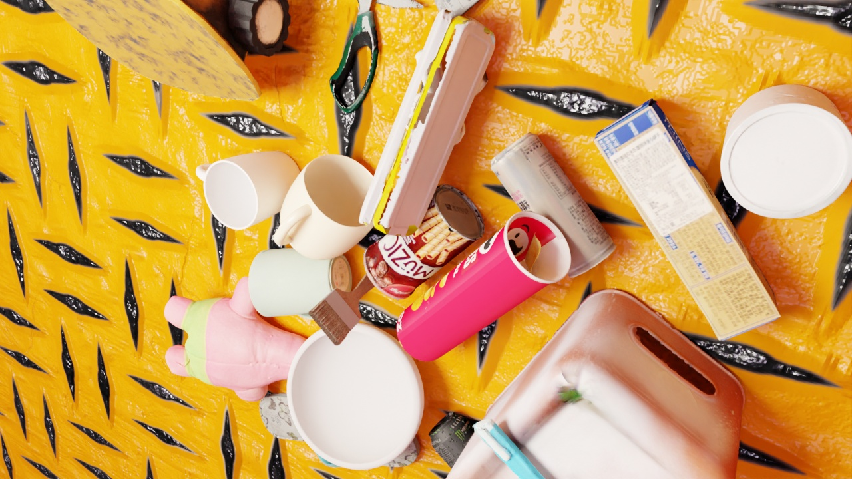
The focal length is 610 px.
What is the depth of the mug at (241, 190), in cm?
72.9
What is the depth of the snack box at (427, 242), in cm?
65.1
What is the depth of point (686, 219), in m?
0.498
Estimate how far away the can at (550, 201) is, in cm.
57.9
